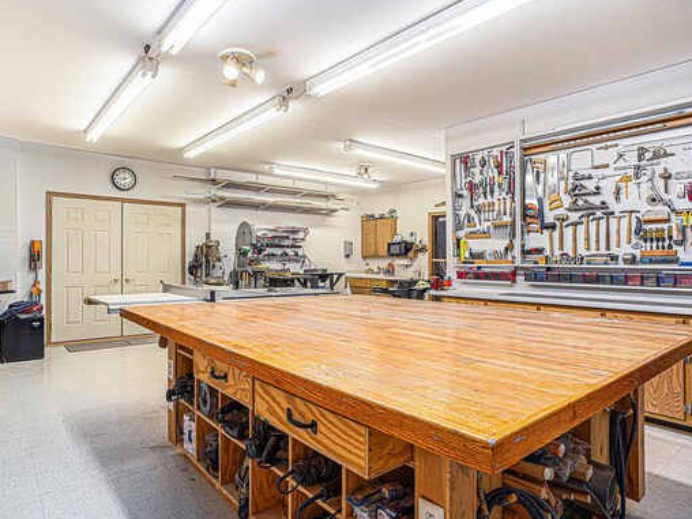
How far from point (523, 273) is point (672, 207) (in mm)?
1404

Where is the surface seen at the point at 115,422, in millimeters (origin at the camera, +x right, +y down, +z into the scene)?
(-1819, 1287, 3186)

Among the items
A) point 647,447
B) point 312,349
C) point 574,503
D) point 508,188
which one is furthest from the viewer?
point 508,188

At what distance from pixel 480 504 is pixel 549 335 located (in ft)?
2.70

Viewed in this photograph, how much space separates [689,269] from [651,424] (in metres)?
1.30

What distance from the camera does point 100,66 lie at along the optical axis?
3.44m

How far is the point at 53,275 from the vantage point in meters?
5.91

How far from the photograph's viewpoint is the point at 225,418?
214 centimetres

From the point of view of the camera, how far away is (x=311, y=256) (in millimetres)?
8851

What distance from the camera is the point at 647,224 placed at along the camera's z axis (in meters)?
3.80

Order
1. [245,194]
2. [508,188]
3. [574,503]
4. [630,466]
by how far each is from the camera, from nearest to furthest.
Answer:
[574,503]
[630,466]
[508,188]
[245,194]

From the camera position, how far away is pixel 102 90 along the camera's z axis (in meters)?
3.94

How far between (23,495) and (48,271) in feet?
15.2

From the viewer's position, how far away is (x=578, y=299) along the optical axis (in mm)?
3980

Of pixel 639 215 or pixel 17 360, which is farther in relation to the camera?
pixel 17 360

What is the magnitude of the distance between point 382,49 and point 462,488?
9.49ft

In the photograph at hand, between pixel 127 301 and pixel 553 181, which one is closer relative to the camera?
pixel 127 301

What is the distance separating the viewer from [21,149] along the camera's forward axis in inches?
223

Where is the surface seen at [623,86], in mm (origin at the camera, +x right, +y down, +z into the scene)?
(2499, -1563, 3948)

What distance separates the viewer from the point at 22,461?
2.53 metres

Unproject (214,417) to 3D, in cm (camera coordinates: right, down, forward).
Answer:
(-73, 88, 227)

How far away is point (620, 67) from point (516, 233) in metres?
1.70

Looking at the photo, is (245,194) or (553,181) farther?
(245,194)
